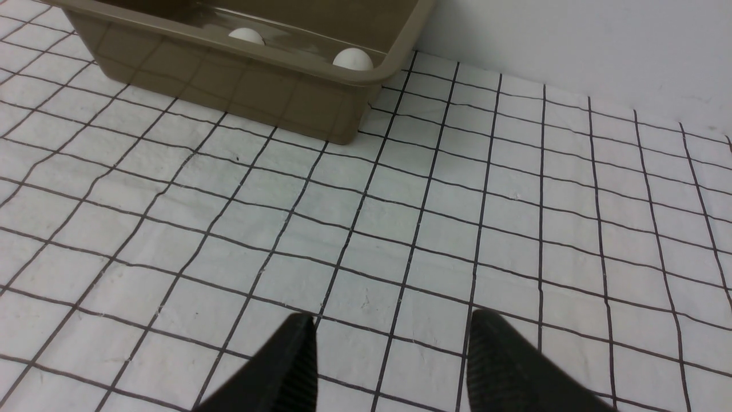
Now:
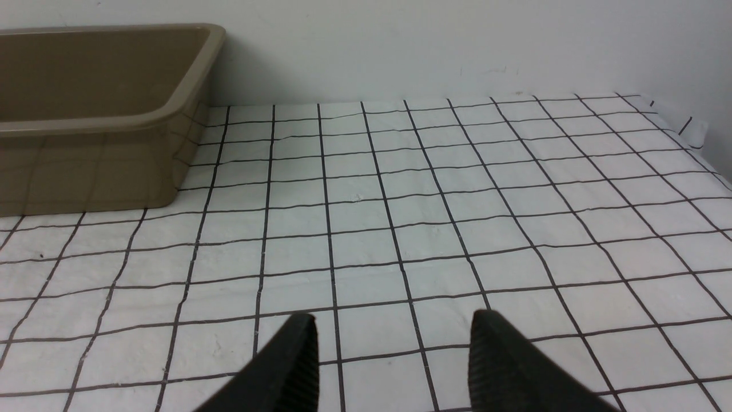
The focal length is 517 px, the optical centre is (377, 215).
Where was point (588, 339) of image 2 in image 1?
out of view
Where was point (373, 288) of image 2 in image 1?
[509, 297]
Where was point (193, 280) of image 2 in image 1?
[356, 229]
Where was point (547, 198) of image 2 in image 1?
[704, 264]
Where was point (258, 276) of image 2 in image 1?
[410, 245]
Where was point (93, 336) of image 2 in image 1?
[270, 252]
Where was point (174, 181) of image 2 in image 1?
[359, 123]
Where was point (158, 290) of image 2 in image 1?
[327, 228]
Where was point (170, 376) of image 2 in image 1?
[325, 313]
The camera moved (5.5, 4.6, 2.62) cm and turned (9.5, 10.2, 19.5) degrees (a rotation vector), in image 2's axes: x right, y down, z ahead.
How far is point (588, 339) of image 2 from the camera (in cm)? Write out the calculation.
Same point in image 1: out of view, so can't triangulate
Estimated depth ≈ 30.0 cm
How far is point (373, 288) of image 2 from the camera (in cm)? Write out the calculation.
Same point in image 1: (509, 297)
Lens distortion: small
With the camera's turn undone = (509, 297) rotated by (-9.5, -10.2, -19.5) degrees = (453, 348)
Disparity in x = 453 - 373 = 80 px
Pixels from centre = 453 - 377 = 76 px
Depth = (focal length × move right - pixels from centre × move ahead) / disparity = (517 × 5.5 - 76 × 2.62) / 80 = (2843.5 - 199.12) / 80 = 2644.38 / 80 = 33.1 cm
